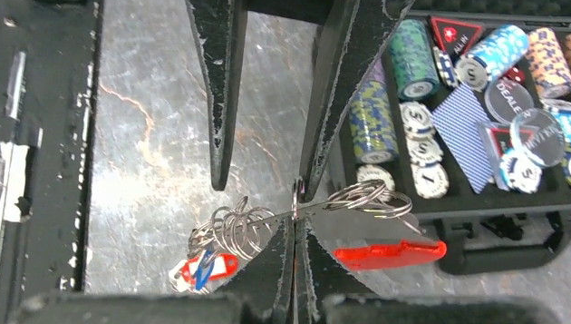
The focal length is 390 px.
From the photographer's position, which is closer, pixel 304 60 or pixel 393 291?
pixel 393 291

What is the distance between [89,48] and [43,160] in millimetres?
122

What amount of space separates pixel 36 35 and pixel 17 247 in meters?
0.207

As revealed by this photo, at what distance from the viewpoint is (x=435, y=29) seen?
39.6 centimetres

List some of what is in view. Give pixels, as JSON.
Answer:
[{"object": "keys", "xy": [208, 268]}, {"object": "keyring", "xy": [370, 199]}, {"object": "long red tag", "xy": [388, 252]}]

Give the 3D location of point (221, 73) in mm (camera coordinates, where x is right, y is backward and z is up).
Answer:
(-20, -126, 28)

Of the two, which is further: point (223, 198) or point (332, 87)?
point (223, 198)

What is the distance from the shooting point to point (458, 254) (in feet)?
1.139

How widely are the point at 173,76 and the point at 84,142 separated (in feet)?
0.349

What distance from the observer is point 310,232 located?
0.407 ft

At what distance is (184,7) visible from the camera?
1.429ft

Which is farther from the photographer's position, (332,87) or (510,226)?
(510,226)

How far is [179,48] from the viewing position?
418 millimetres

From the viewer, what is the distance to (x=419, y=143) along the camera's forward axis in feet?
1.208

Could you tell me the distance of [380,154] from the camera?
0.339 meters

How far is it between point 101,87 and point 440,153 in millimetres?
333

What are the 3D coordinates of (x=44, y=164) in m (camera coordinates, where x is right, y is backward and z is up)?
(-0.216, -0.359, -0.003)

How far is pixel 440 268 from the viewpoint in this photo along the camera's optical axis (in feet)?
1.228
